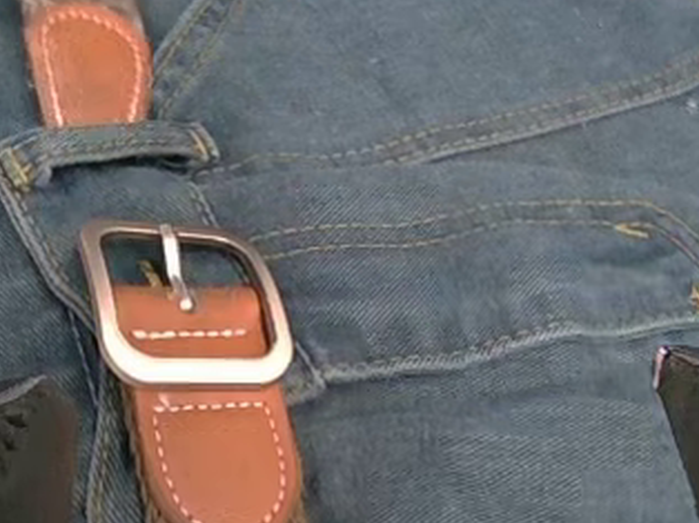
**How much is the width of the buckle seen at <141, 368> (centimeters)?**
around 3.3 cm

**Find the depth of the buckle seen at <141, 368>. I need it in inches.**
around 5.6 in

